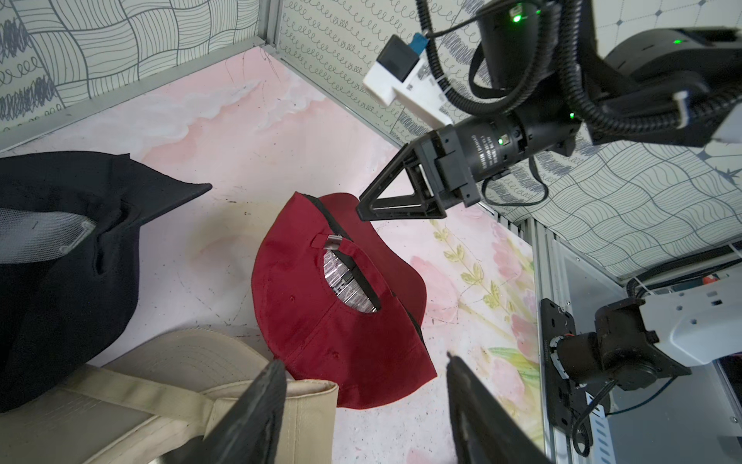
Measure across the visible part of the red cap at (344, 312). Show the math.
Real size ≈ 20.2 cm
Edges: (273, 225), (410, 393)
Apparent size = √((410 − 273)² + (393 − 225)²) = 217 px
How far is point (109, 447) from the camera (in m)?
0.166
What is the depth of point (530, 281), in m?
0.513
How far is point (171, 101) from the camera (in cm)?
37.4
